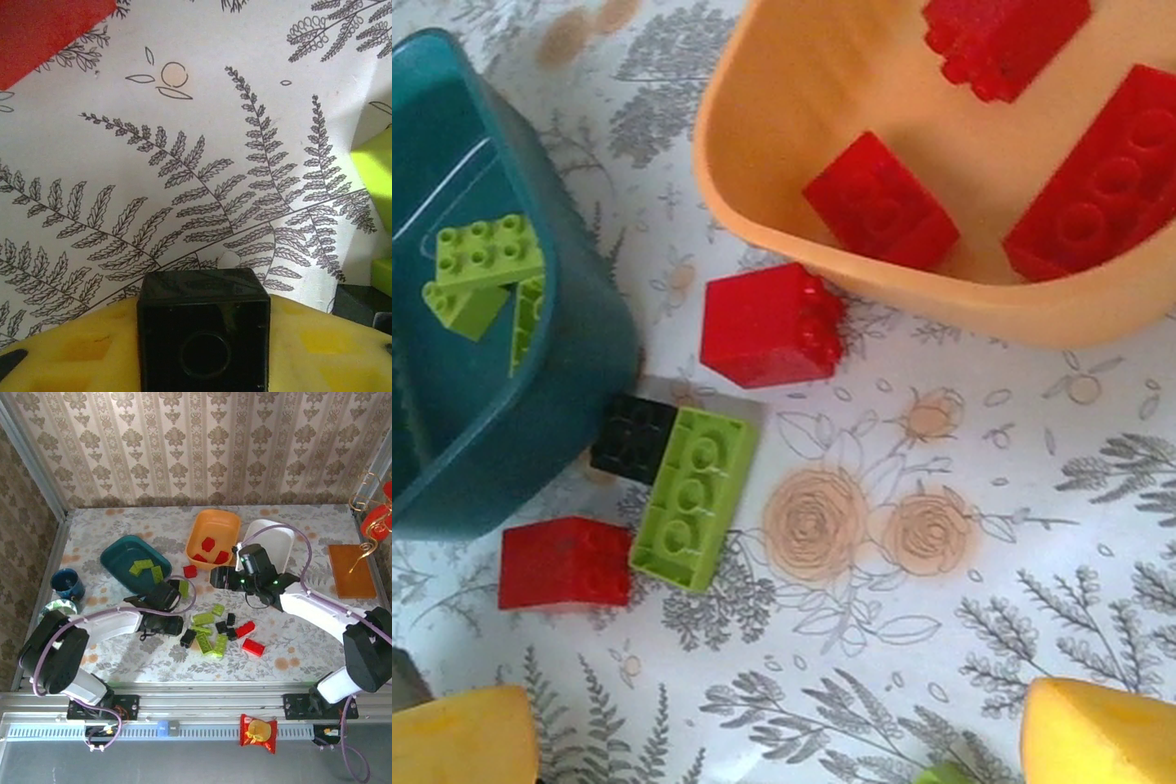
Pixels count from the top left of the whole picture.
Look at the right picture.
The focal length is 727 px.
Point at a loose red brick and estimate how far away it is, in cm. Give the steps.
Location: (771, 327)
Edges: (702, 326), (841, 326)
Size in the image = 841 - 702 = 139 px
True size: about 5.0 cm
Depth = focal length * true size / size in the image = 727 * 5.0 / 139 = 26.2 cm
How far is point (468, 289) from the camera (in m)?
0.350
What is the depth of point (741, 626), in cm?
25.7
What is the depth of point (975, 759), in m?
0.208
